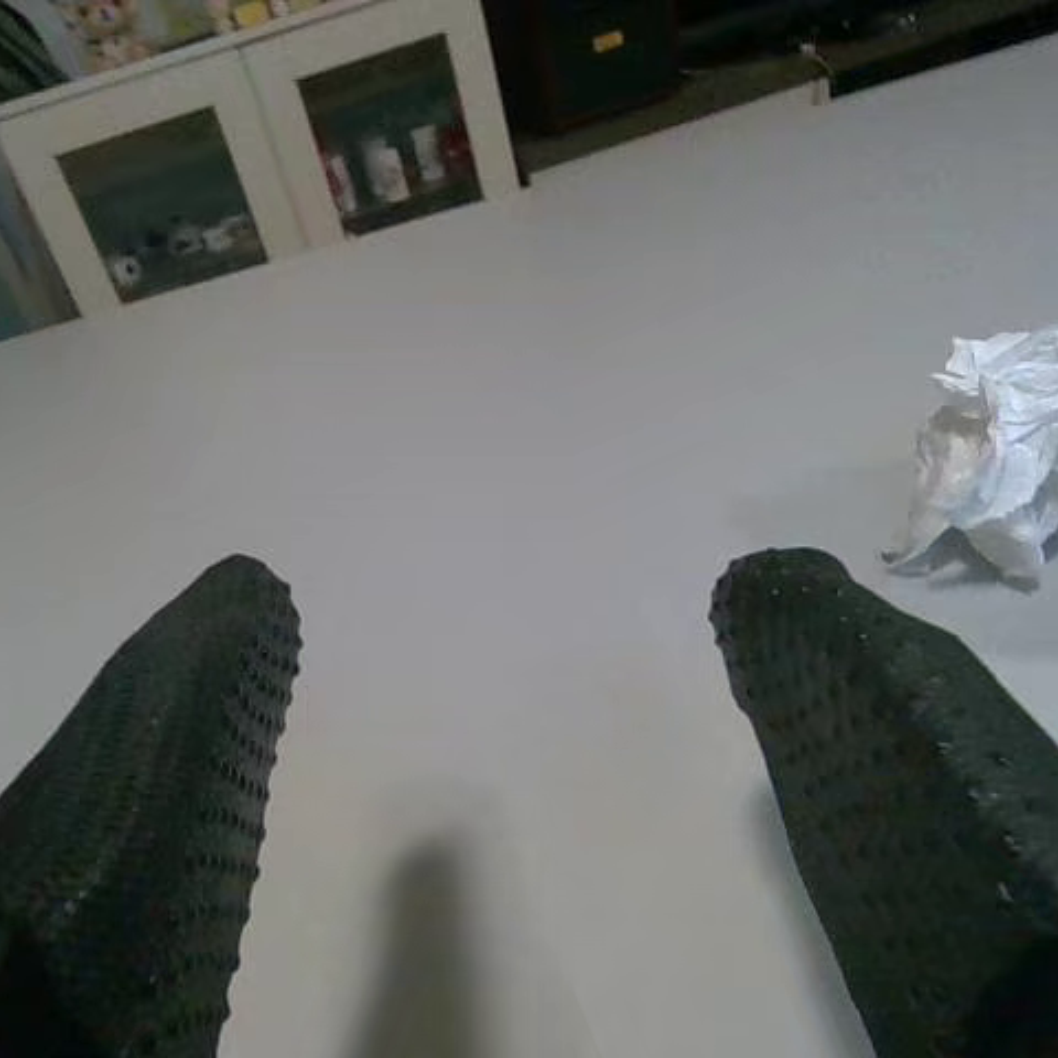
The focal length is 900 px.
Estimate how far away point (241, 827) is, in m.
0.081
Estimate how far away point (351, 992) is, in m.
0.135
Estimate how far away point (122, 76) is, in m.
1.031
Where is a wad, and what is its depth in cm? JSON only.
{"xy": [1021, 441], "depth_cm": 16.5}
